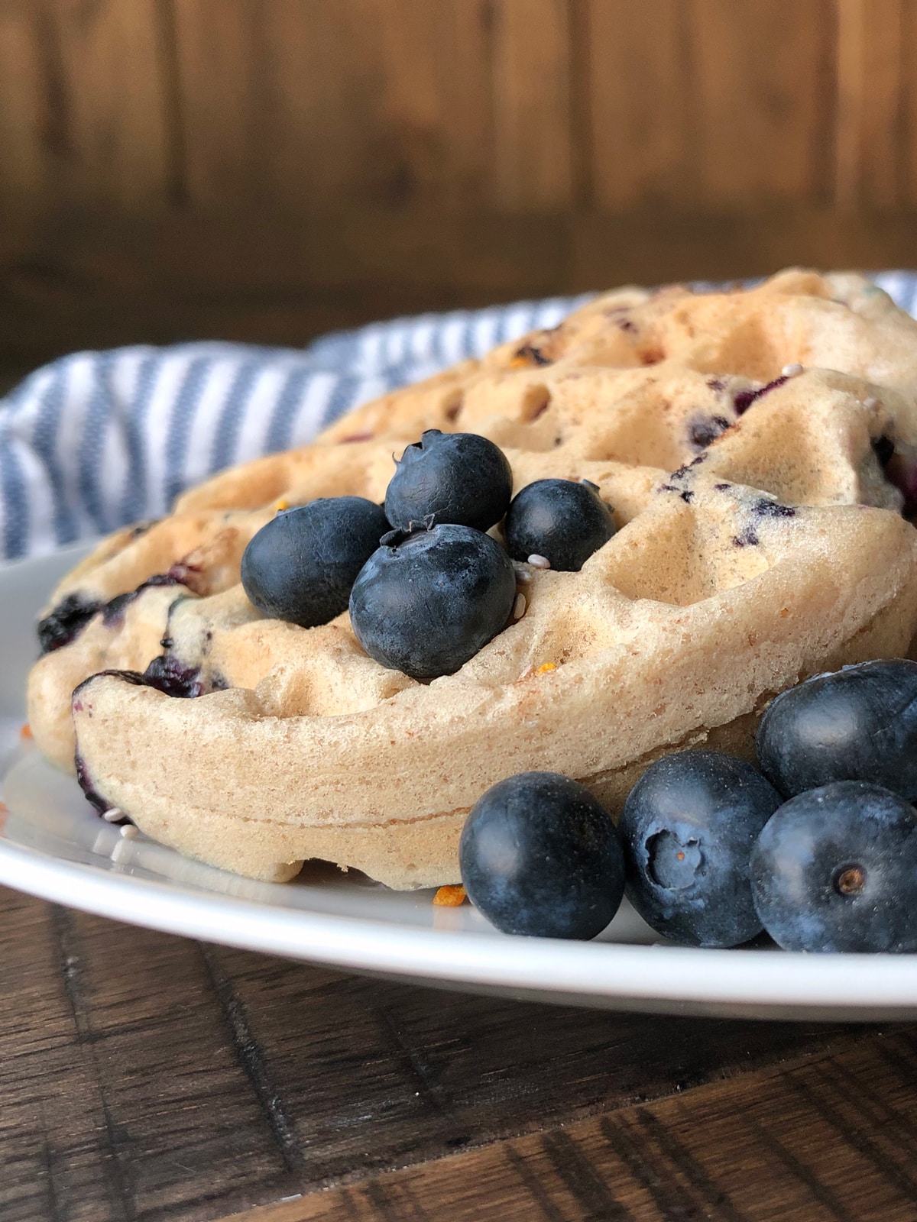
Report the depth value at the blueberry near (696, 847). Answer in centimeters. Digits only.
14.6
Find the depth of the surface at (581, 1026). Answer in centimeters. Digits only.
15.2
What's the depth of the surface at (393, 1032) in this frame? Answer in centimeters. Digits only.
15.3
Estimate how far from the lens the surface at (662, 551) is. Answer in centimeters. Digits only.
17.5
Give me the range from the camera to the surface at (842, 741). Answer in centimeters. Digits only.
14.7
